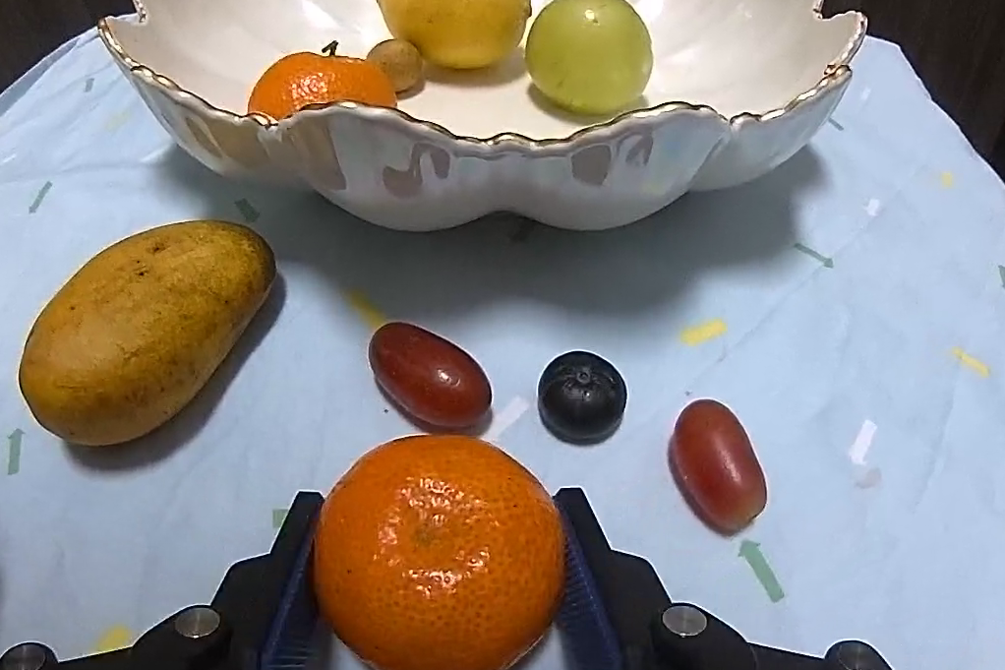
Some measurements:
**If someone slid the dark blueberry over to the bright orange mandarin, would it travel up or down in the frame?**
Down.

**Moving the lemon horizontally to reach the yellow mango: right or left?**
Left.

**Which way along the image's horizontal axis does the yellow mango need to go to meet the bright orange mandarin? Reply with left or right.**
Right.

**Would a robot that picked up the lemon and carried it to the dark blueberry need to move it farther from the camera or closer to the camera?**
Closer.

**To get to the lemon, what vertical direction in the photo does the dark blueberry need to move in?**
Up.

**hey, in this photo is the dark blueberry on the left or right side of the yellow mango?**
Right.

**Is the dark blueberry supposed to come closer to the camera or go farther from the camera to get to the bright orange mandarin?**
Closer.

